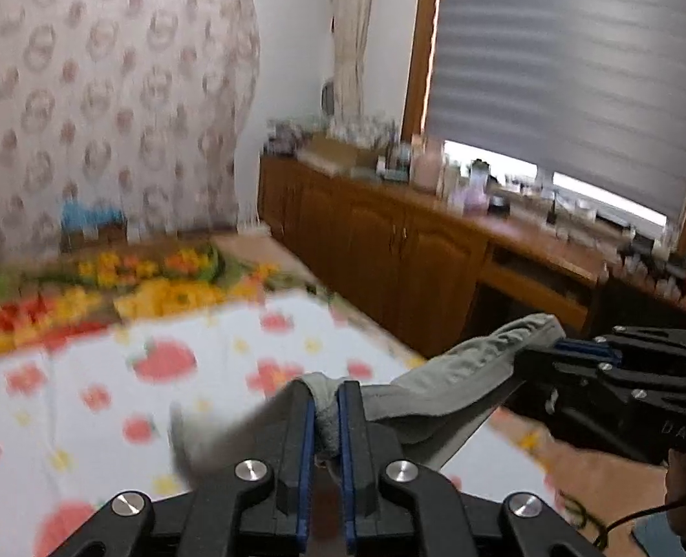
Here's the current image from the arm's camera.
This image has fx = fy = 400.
Which is closest to the camera between the white strawberry-print sheet at (207, 381) and pixel (227, 528)?
A) the white strawberry-print sheet at (207, 381)
B) pixel (227, 528)
B)
Is the distance from the camera to the flowered blanket at (111, 291) greater than the distance to the wooden cabinet at (408, 254)?
A) Yes
B) No
B)
dist the wooden cabinet at (408, 254) to the flowered blanket at (111, 291)?
A) 27 in
B) 43 in
C) 17 in
D) 11 in
B)
